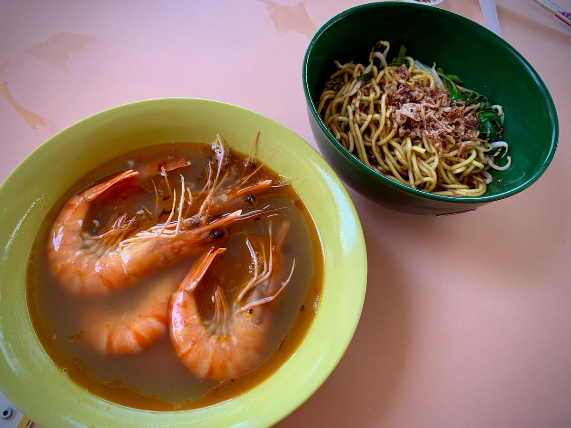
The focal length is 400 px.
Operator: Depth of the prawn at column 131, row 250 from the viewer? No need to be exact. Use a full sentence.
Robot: The prawn at column 131, row 250 sits 0.21 m from the camera.
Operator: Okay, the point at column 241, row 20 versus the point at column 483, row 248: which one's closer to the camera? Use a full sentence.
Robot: Depth-wise, of the point at column 241, row 20 and the point at column 483, row 248, the nearer is the point at column 483, row 248.
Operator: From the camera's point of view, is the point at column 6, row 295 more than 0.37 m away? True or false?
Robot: False.
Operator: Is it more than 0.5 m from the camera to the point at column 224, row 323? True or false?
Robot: False.
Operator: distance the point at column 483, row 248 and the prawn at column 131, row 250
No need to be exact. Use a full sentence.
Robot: The distance of the point at column 483, row 248 from the prawn at column 131, row 250 is about 0.21 m.
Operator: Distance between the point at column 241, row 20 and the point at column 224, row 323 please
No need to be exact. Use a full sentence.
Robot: A string stretched from the point at column 241, row 20 to the point at column 224, row 323 would measure 0.21 m.
